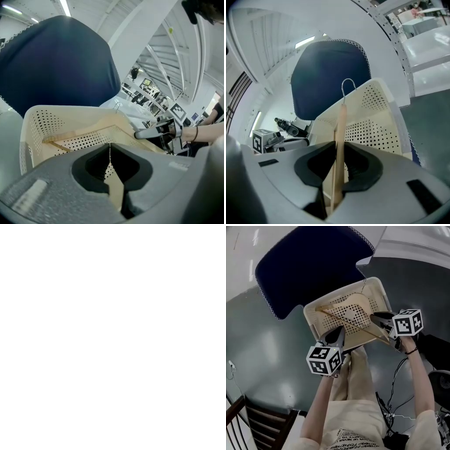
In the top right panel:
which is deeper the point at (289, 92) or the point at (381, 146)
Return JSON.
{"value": "point at (289, 92)"}

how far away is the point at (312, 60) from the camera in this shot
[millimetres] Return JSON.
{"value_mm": 229}

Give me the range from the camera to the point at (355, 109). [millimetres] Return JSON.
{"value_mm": 241}

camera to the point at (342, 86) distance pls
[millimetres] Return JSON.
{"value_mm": 262}

